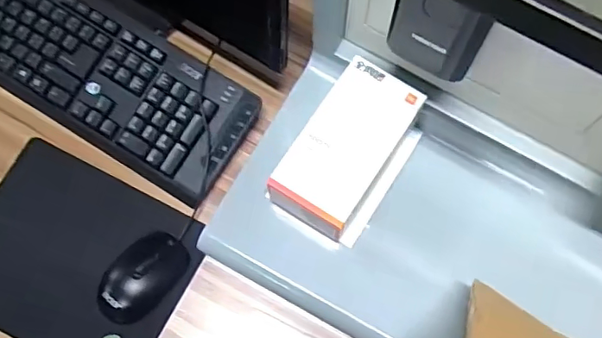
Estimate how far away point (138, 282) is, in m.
0.581
